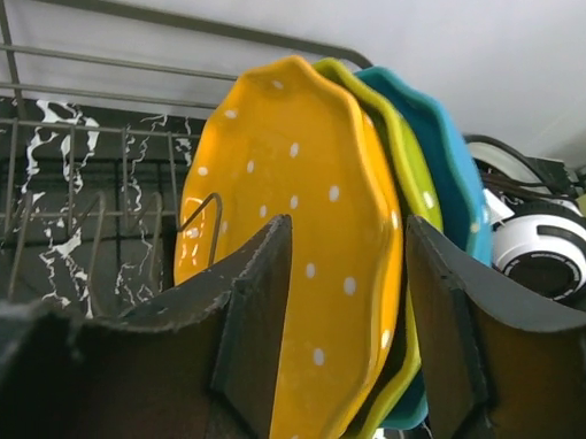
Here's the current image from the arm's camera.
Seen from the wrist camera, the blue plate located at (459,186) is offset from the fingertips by 4.6 centimetres to the right.
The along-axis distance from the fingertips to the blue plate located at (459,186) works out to 3.4 centimetres.
